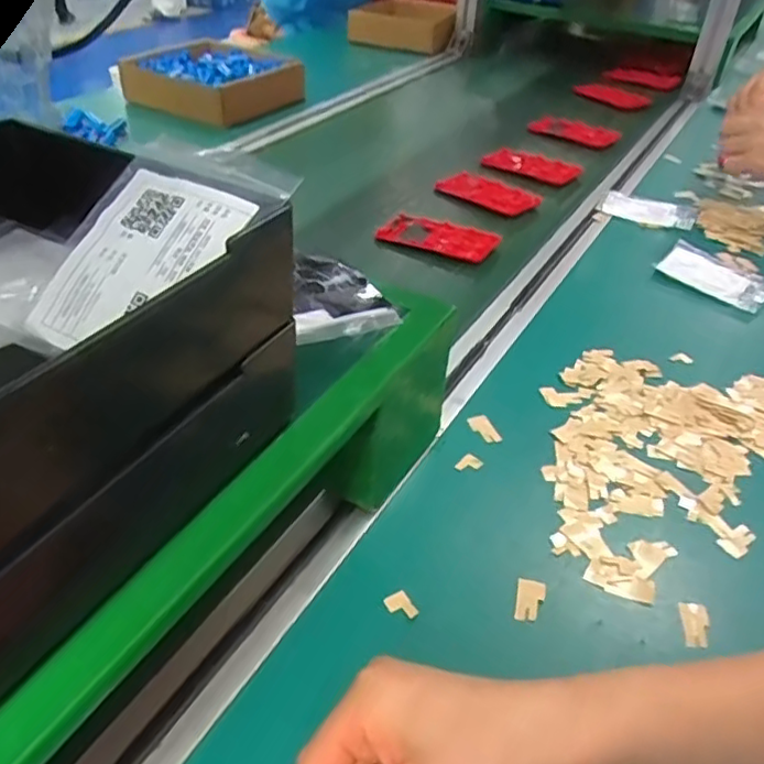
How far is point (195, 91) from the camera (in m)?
1.037
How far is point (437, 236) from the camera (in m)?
0.727
